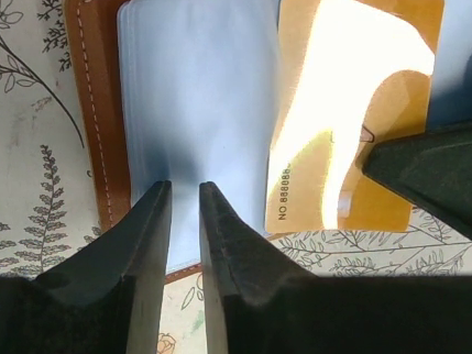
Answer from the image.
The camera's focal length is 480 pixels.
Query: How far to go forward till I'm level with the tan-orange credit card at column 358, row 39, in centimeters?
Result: ~4 centimeters
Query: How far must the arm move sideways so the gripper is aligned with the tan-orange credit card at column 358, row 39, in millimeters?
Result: 55 millimeters right
